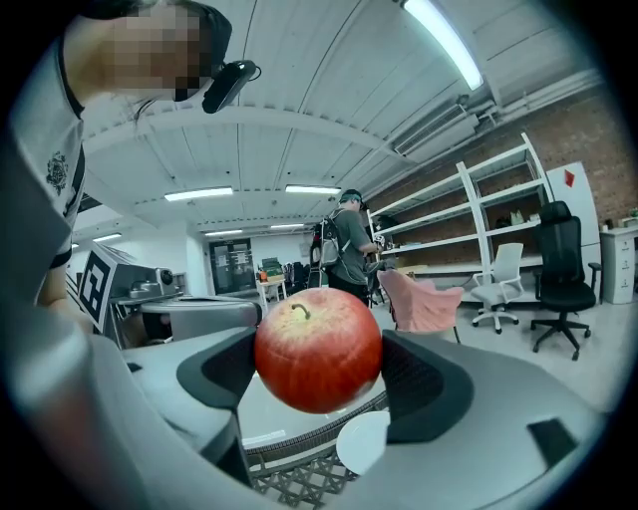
[request] Which lies at a shorter distance from the camera: pixel (429,241) or pixel (411,303)?
[reply] It looks like pixel (411,303) is nearer.
[request] What's the depth to pixel (197,269) in m?
[reply] Estimated at 4.05 meters.
[request] I want to know how far pixel (411,303) is from pixel (177,269). [m]
[reply] It comes to 4.98 meters.
